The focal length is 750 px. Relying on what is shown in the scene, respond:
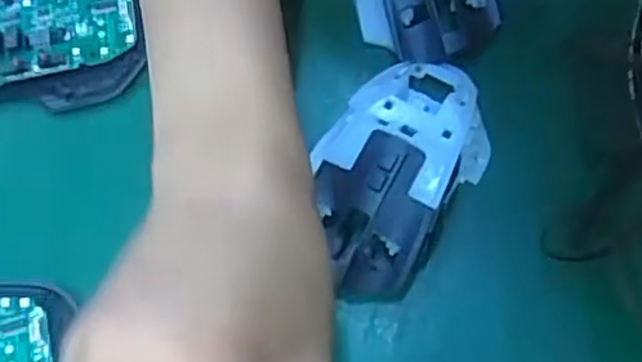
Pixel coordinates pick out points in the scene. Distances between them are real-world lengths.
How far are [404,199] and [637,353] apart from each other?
124 millimetres

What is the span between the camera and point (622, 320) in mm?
322

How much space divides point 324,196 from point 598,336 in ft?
0.444

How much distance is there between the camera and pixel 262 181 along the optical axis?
0.235m

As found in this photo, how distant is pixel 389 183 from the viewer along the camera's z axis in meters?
0.304

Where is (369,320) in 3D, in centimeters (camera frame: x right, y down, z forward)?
(2.1, 6.0, 32.6)

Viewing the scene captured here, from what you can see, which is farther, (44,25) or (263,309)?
(44,25)

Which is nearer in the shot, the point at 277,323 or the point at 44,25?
the point at 277,323

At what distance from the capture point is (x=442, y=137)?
0.316 metres

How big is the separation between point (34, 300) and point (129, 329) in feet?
0.554

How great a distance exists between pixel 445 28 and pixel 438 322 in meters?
0.134

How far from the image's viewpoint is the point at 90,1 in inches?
15.08

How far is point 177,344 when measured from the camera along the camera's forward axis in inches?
7.12

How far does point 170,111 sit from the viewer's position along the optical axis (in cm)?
24.9

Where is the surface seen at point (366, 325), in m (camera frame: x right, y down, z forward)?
(0.020, 0.062, 0.325)

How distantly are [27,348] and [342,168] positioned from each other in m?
0.149

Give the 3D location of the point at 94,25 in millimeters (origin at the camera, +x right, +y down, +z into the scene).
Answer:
(-111, -78, 379)

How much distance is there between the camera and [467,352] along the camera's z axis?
325mm

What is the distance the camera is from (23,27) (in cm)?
38.1

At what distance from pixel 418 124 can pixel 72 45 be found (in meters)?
0.177
